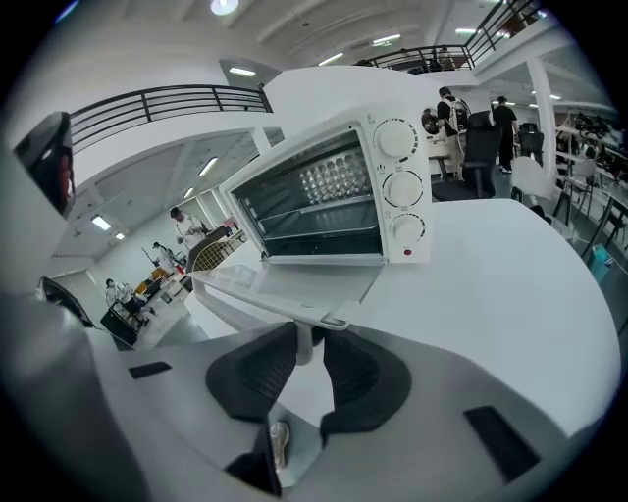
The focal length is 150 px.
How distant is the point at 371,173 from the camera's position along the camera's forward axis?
17.3 centimetres

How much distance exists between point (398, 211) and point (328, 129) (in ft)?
0.468

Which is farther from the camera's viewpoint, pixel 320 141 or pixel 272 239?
pixel 272 239

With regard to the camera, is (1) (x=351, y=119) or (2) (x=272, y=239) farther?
(2) (x=272, y=239)

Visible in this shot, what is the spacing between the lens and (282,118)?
3017 mm

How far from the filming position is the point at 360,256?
0.279m

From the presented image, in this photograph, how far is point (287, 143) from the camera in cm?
18.9

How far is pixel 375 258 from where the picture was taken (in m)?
0.259

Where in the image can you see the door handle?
(305,345)

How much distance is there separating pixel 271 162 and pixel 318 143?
3.47 inches

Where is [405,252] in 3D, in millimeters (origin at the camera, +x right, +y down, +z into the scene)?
(150, 5, 218)

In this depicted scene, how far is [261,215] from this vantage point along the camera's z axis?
15.72 inches

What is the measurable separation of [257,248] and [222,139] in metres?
4.164

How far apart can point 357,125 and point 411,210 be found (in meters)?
0.129

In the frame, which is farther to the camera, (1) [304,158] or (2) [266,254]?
(2) [266,254]

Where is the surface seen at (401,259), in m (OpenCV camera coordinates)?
(0.150, 0.017, 0.228)

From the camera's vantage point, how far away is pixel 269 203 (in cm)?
42.6

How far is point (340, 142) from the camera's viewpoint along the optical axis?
0.594 ft
